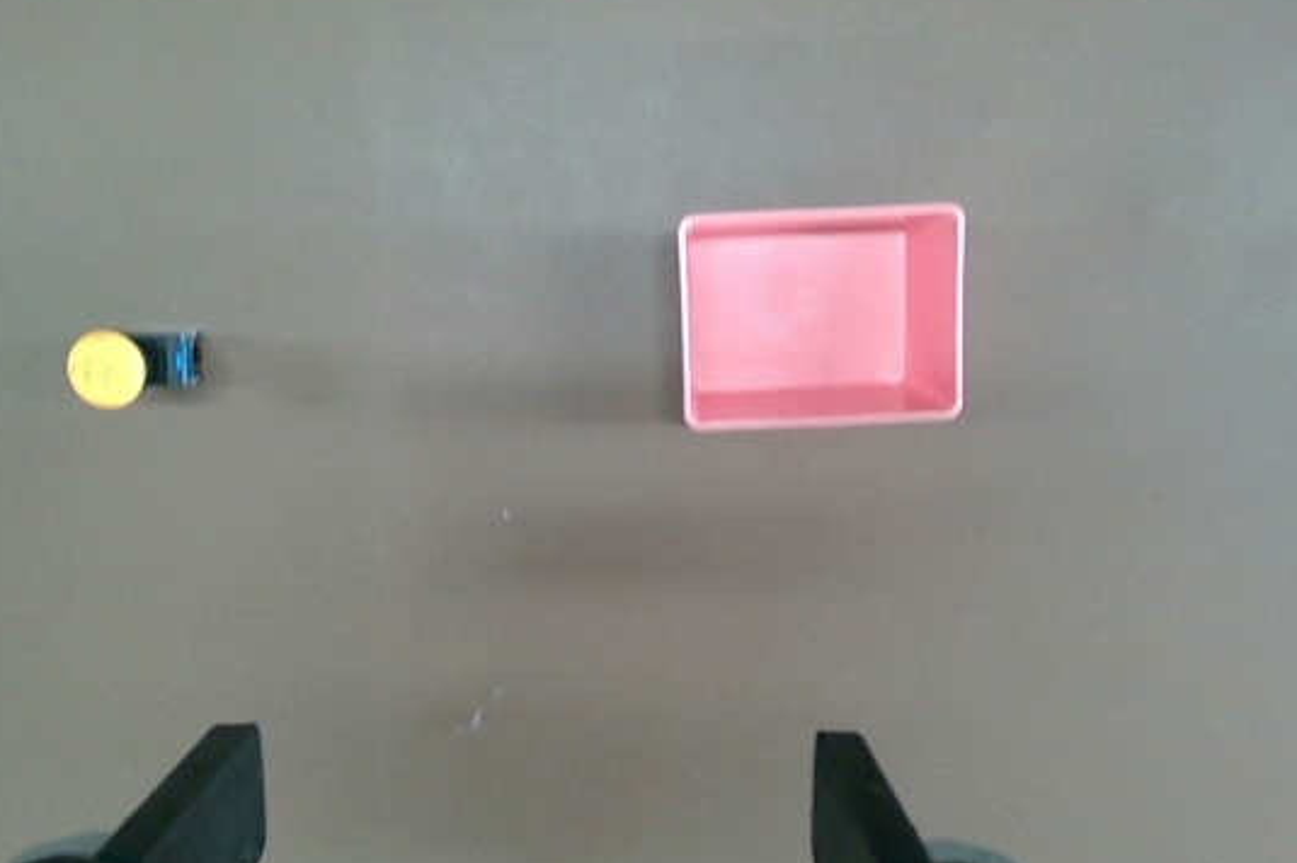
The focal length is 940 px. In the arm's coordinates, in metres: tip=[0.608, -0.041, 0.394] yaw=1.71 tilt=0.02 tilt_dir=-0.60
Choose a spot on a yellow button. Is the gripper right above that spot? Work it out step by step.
Yellow button: at (105, 367)
Where the gripper would land: (594, 426)
Gap right in the image ≈ -0.244 m
Gap up in the image ≈ 0.045 m
Image right, in the arm's axes = (cos(yaw), sin(yaw)) = (cos(1.71), sin(1.71)) = (-0.139, 0.990)
Image up, in the arm's axes = (-sin(yaw), cos(yaw)) = (-0.990, -0.139)
Move = gap right × image right + gap up × image up = -0.244 × (-0.139, 0.990) + 0.045 × (-0.990, -0.139) = (-0.011, -0.248) m
New position = tip + move = (0.608, -0.041) + (-0.011, -0.248) = (0.597, -0.289) m
Length of the move = √((-0.011)² + (-0.248)²) = 0.248 m
Lined up (within 0.02 m)? 0.248 ≥ 0.02, so no
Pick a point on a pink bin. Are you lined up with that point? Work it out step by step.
Pink bin: at (823, 311)
Where the gripper would land: (594, 426)
Gap right in the image ≈ 0.134 m
Gap up in the image ≈ 0.067 m
Image right, in the arm's axes = (cos(yaw), sin(yaw)) = (cos(1.71), sin(1.71)) = (-0.139, 0.990)
Image up, in the arm's axes = (-sin(yaw), cos(yaw)) = (-0.990, -0.139)
Move = gap right × image right + gap up × image up = 0.134 × (-0.139, 0.990) + 0.067 × (-0.990, -0.139) = (-0.085, 0.123) m
New position = tip + move = (0.608, -0.041) + (-0.085, 0.123) = (0.523, 0.082) m
Length of the move = √((-0.085)² + 0.123²) = 0.150 m
Lined up (within 0.02 m)? 0.150 ≥ 0.02, so no
